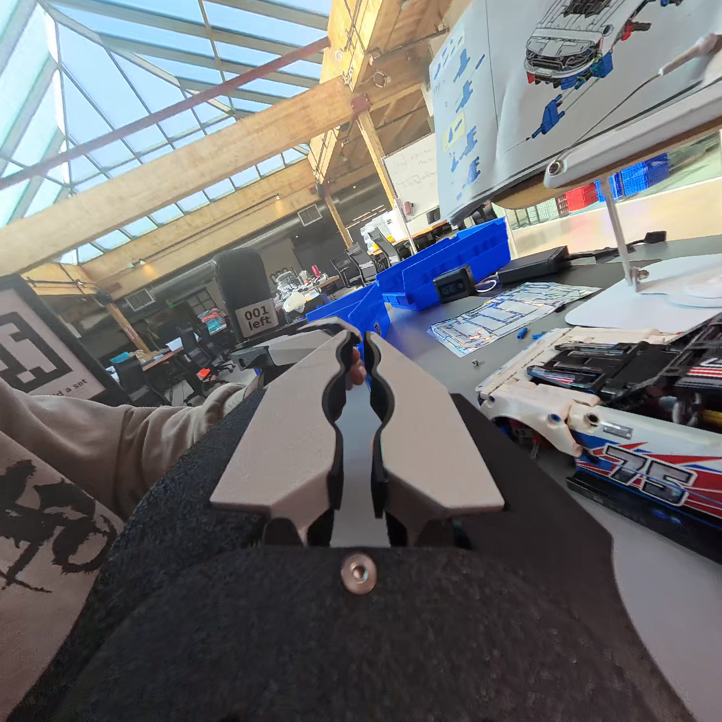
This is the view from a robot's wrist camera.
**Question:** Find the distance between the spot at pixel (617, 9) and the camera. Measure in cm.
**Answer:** 22.1 centimeters

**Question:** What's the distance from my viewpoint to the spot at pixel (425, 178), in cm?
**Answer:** 287.5 centimeters

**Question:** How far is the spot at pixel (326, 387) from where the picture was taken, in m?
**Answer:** 0.096 meters

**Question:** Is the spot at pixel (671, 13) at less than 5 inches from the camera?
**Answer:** no

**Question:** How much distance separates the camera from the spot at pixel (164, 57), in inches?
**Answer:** 177.3 inches

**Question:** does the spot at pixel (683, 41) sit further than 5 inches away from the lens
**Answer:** yes

